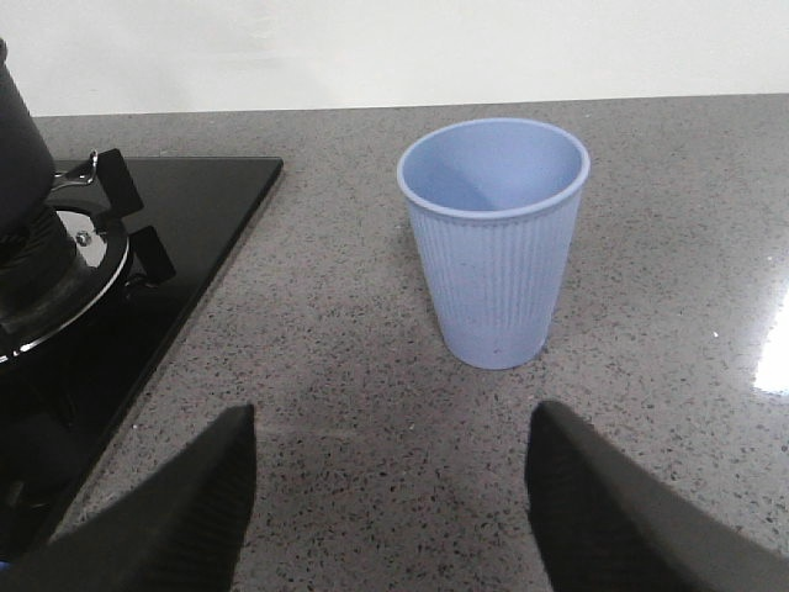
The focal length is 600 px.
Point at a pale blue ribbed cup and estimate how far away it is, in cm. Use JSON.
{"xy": [491, 188], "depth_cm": 30.6}
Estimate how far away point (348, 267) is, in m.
0.40
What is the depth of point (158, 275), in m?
0.40
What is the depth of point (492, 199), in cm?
30.9
